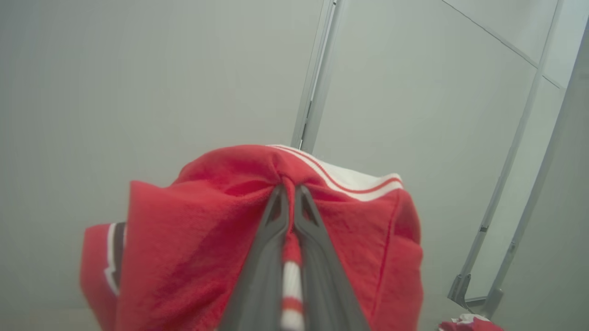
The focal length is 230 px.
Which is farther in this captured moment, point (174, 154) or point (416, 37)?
point (416, 37)

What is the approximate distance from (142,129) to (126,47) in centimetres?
17.2

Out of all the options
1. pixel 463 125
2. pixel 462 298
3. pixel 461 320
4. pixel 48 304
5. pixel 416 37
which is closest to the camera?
pixel 461 320

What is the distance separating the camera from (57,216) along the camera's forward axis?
48.3cm

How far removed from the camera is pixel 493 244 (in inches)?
39.24

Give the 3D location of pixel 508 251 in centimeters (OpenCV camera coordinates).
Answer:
(92.8, 32.5, 94.4)

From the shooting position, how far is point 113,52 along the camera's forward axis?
450 mm

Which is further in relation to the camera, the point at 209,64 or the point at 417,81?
the point at 417,81

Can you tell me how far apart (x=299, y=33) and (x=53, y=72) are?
542mm

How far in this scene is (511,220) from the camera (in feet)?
3.124

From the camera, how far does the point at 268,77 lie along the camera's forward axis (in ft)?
1.880

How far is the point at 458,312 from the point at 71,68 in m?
1.052

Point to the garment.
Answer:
[198, 239]

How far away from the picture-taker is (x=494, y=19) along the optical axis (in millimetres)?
768

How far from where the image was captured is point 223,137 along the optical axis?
1.872 ft

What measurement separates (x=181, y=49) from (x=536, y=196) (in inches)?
53.67

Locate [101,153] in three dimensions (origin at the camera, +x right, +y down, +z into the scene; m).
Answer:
(-0.427, -0.053, 0.487)

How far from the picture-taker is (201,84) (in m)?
0.524
